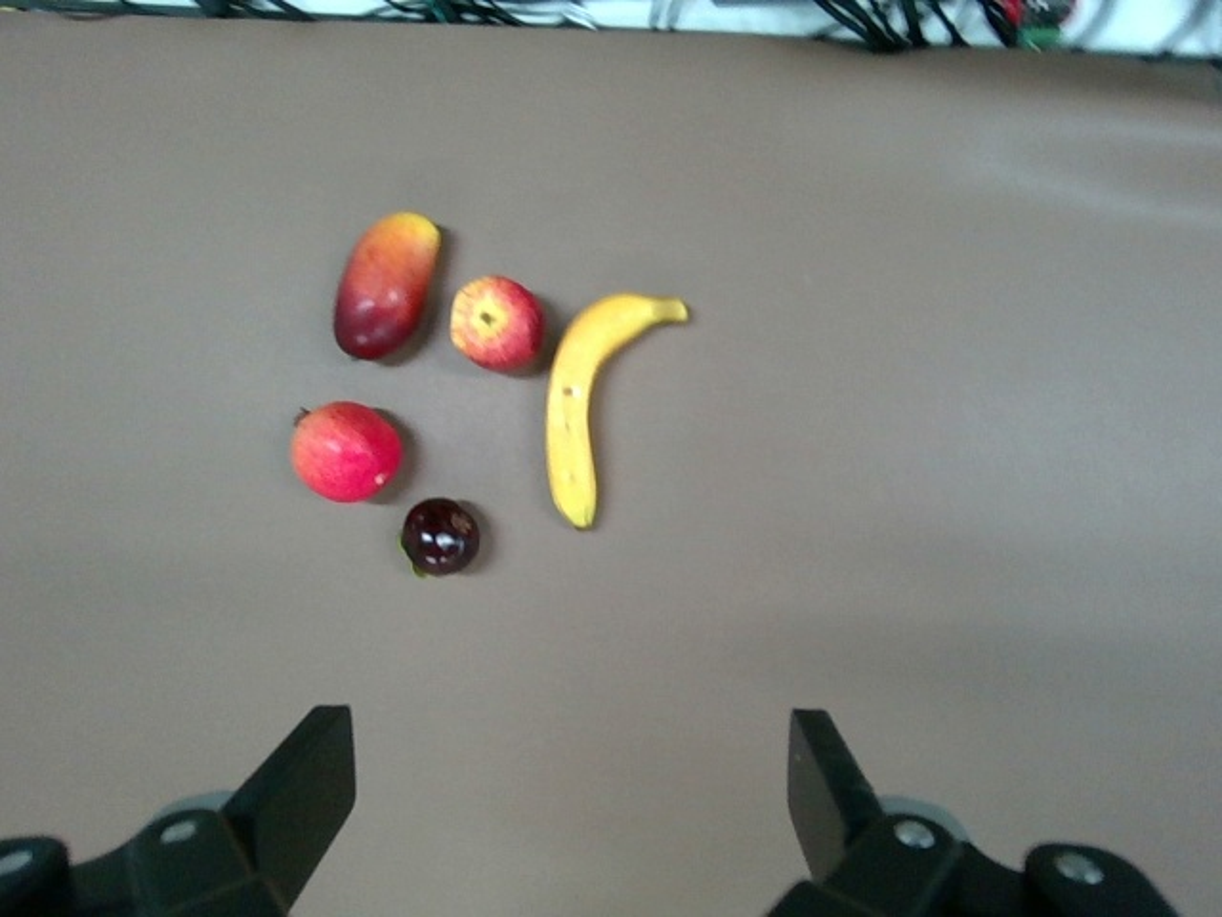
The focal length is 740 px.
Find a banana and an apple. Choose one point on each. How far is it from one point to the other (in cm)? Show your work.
Banana: at (583, 402), depth ≈ 56.5 cm
Apple: at (497, 321), depth ≈ 54.0 cm
Offset in the image plane ≈ 8.4 cm
Depth offset = 56.5 − 54.0 = 2.5 cm
Straight-line distance = √(offset in the image plane² + depth offset²) = √(8.4² + 2.5²) = 8.8 cm
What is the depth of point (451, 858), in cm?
61.2
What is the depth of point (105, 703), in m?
0.636
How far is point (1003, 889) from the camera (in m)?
0.100
